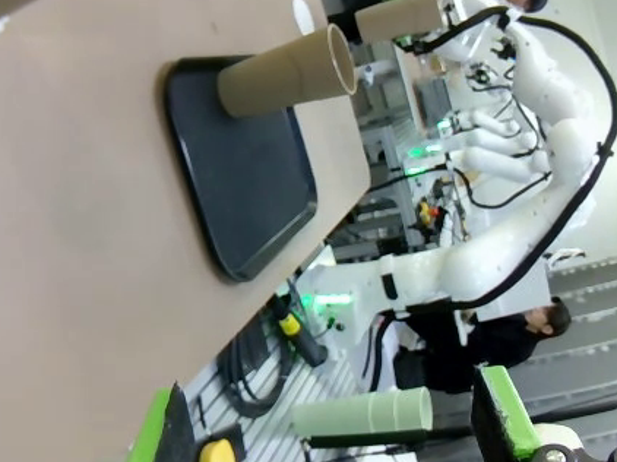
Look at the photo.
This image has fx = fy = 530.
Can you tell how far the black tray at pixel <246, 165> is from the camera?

0.685 metres

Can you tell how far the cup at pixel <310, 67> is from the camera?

0.594 metres

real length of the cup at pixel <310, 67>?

0.170 metres

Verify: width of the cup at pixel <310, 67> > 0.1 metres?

no

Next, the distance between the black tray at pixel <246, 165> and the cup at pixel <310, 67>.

0.162 metres

